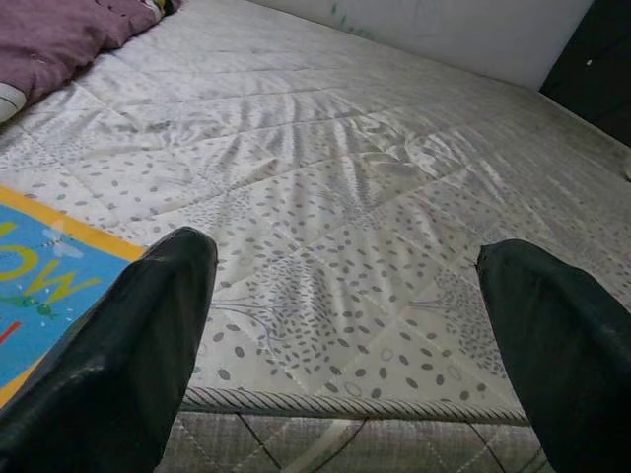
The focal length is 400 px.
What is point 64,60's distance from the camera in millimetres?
453

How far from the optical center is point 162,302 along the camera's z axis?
0.224ft

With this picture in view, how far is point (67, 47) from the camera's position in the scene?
0.473m

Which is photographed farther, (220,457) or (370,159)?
(370,159)

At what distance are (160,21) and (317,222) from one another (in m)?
0.652

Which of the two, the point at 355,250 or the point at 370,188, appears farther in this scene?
the point at 370,188

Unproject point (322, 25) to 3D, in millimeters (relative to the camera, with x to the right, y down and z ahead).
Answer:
(20, -695, 1336)

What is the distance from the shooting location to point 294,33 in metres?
1.072

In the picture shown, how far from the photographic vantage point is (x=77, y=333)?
0.061 metres

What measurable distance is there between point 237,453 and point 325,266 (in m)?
0.156

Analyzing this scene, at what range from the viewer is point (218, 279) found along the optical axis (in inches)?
11.24

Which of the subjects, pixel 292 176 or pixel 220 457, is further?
pixel 292 176

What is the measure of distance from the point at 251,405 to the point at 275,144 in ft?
1.118

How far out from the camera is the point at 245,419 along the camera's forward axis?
0.214 metres

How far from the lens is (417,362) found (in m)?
0.275

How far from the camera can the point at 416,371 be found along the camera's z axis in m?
0.268

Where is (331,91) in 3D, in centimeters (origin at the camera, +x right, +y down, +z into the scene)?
(2.8, -26.3, 74.4)

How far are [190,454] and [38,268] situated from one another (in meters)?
0.144

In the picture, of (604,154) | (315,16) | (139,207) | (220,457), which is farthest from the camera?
(315,16)

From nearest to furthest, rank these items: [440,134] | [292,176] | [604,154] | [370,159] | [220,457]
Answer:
[220,457] → [292,176] → [370,159] → [440,134] → [604,154]

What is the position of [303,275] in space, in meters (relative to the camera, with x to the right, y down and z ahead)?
(-0.011, 0.034, 0.314)

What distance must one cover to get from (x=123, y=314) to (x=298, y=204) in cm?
33.6

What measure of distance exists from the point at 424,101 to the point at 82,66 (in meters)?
0.663
